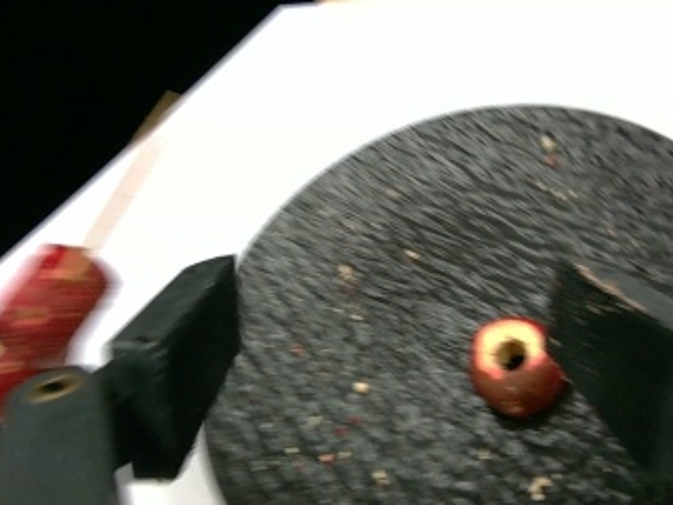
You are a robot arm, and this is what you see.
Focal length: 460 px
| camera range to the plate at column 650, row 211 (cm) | 15.1 |
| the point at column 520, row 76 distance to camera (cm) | 25.9 |
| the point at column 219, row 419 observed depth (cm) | 18.4 |
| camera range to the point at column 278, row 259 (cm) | 23.2 |
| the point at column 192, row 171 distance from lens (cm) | 38.6 |
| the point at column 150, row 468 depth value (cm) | 7.4 |
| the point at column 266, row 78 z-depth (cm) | 43.7 |
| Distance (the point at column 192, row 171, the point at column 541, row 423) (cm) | 33.2 |
